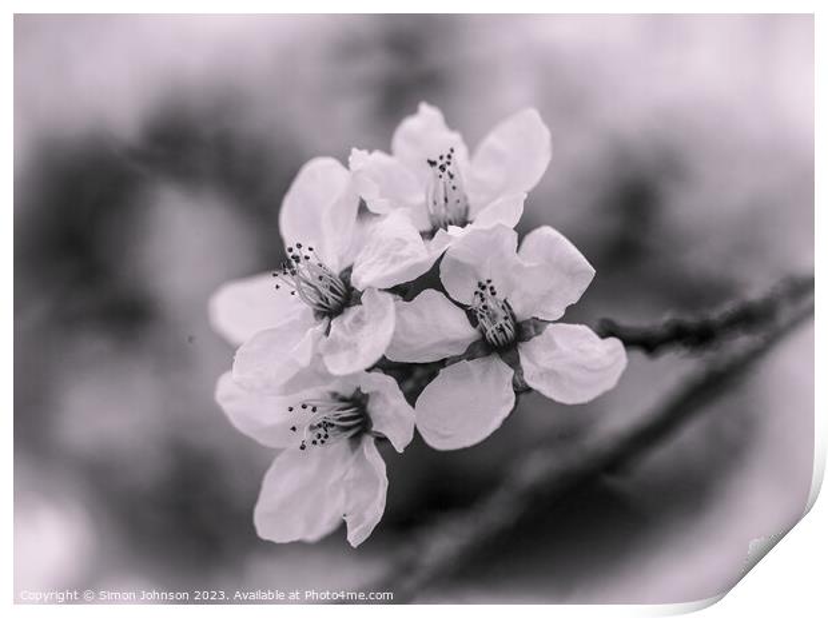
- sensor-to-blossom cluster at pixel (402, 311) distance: 0.157 metres
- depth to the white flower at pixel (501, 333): 0.161 metres
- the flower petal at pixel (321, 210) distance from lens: 0.174 metres
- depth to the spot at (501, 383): 0.159 metres
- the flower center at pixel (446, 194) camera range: 0.170 metres
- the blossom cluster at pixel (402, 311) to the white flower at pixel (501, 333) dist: 0.012 metres
